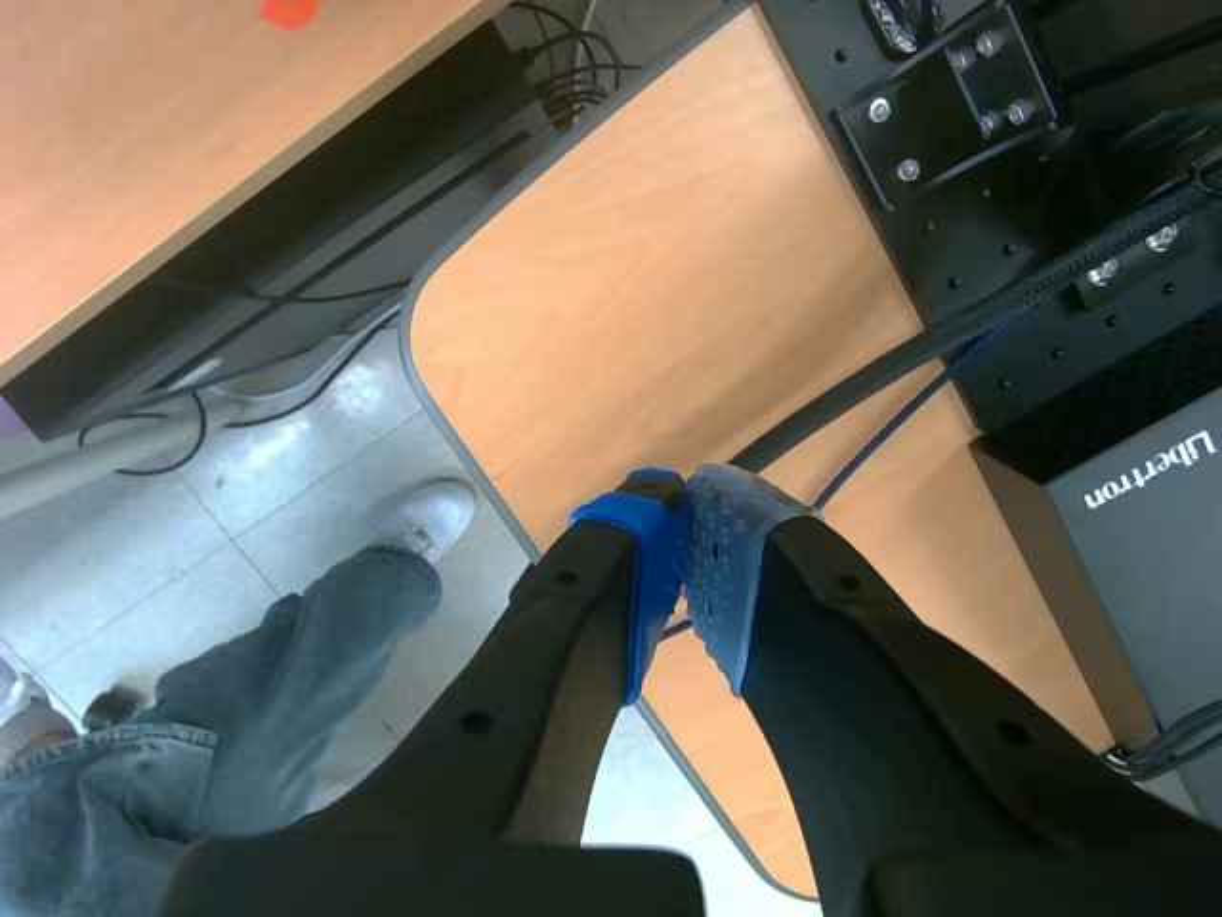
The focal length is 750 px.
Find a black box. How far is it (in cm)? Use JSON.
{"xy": [1127, 518], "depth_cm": 33.2}
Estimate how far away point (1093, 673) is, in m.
0.411
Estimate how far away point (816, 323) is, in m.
0.384
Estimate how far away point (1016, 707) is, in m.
0.069
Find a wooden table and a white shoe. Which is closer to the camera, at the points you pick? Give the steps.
Wooden table: pixel (631, 287), depth ≈ 37.8 cm
White shoe: pixel (436, 512), depth ≈ 115.2 cm
Compare the depths: 37.8 < 115.2
Closer to the camera: wooden table
